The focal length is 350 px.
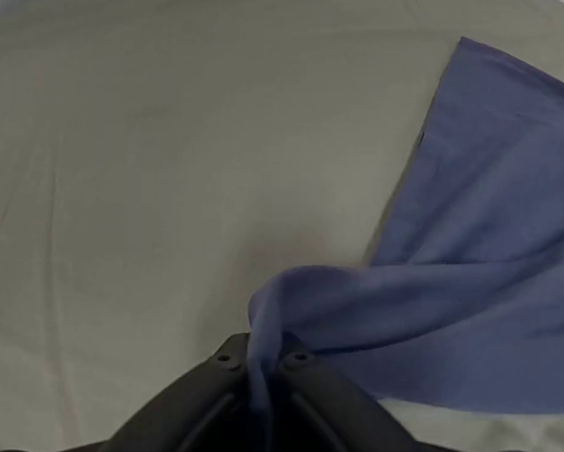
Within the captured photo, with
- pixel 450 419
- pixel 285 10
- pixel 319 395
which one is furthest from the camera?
pixel 285 10

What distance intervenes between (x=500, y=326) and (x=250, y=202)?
0.167m

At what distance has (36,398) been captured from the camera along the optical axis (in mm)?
148

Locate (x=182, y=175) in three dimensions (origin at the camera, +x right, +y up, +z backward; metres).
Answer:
(-0.067, 0.033, -0.231)

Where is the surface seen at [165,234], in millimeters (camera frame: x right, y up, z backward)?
(-71, -6, -207)

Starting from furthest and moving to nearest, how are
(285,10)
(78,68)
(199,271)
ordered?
1. (285,10)
2. (78,68)
3. (199,271)

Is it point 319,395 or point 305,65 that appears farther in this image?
point 305,65

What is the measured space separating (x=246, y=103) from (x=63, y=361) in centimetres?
22.8

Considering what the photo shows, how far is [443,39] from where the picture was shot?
356mm

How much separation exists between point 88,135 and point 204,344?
0.192 m

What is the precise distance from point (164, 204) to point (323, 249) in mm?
104

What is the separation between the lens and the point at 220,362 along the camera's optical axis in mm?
93

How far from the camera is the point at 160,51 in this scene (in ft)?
1.044

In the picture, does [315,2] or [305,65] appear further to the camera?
[315,2]

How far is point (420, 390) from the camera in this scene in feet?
0.503

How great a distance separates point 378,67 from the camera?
0.311 m

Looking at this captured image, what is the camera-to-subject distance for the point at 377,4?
40.5cm

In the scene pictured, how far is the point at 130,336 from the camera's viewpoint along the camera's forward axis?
17.3 centimetres

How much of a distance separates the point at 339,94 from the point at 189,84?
133mm

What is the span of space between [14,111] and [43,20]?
0.777 feet

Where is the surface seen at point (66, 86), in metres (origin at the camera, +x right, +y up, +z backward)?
(-0.213, 0.134, -0.287)

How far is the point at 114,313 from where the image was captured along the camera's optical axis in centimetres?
17.9

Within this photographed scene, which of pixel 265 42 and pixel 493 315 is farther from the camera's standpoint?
pixel 265 42
